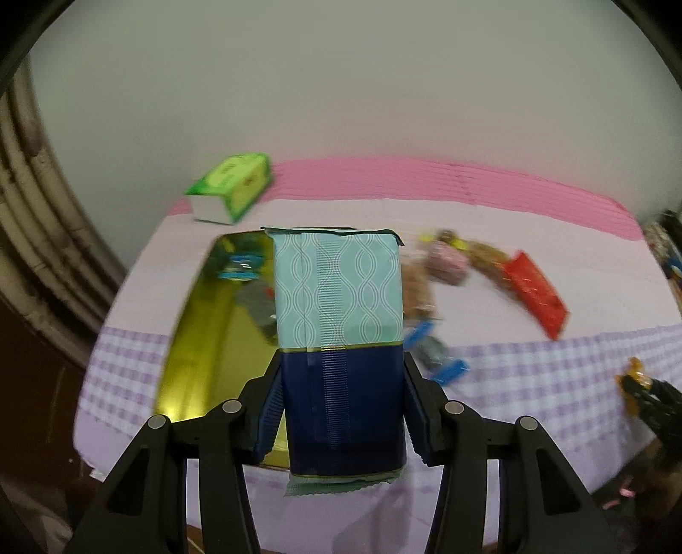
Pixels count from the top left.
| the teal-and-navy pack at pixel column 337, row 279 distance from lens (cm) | 10.3 |
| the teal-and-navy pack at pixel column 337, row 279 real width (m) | 0.047 |
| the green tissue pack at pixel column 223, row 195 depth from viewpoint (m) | 0.341 |
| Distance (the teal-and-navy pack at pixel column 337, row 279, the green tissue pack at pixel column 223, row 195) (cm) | 32.2 |
